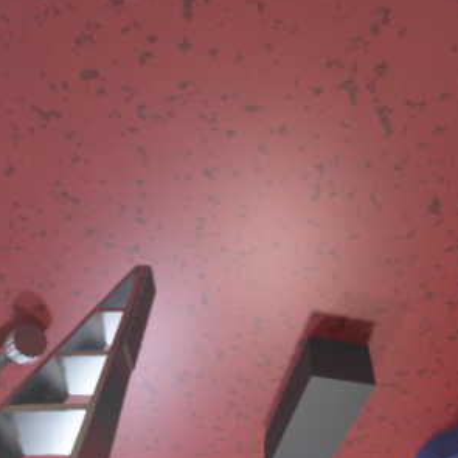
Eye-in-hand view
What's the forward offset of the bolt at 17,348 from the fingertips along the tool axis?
59 millimeters
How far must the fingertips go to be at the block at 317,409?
156 millimeters
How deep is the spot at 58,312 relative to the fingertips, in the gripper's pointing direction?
76 millimeters
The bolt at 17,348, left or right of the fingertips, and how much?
left by 143 millimeters
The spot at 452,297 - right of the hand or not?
yep
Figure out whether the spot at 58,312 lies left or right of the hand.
left
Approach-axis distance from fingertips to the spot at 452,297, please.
76 millimeters
